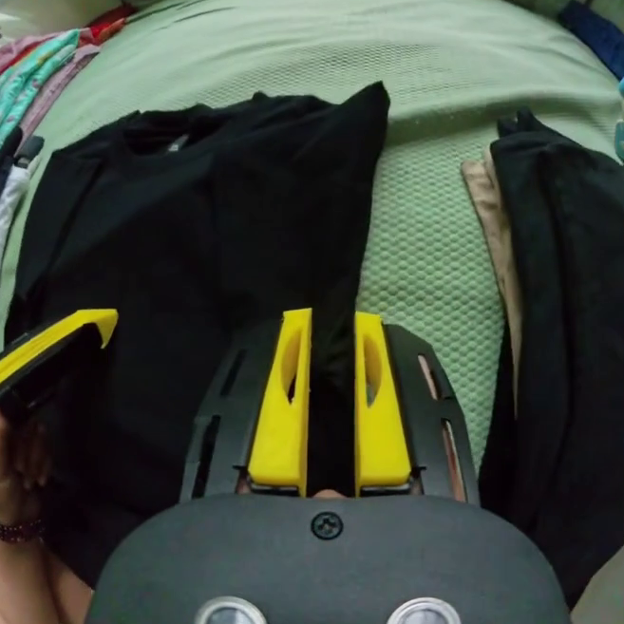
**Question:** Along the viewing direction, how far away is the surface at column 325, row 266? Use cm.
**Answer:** Around 16.9 cm.

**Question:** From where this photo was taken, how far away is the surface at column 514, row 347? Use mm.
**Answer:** 134 mm.

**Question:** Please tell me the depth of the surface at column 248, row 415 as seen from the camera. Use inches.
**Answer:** That's 2.9 in.

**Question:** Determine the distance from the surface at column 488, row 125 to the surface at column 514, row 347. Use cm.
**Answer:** It comes to 21.4 cm.

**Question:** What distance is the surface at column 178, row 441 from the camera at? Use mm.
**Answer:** About 160 mm from the camera.

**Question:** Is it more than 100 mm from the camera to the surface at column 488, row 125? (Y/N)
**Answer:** Y

